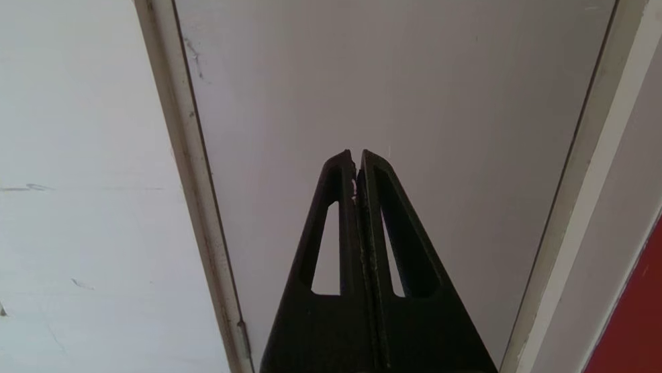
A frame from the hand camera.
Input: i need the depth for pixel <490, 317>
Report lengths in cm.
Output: Measured from the camera, pixel <490, 317> is 80.5 cm away.
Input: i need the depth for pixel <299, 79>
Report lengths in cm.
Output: Measured from the camera, pixel <299, 79> is 56.3 cm away.
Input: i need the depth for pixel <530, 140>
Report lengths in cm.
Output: Measured from the camera, pixel <530, 140> is 60.2 cm away.
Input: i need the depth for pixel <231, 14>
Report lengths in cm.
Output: Measured from the camera, pixel <231, 14> is 52.0 cm away.
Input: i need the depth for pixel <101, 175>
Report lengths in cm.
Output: Measured from the camera, pixel <101, 175> is 62.5 cm away.
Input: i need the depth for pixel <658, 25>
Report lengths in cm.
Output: Measured from the camera, pixel <658, 25> is 48.5 cm away.
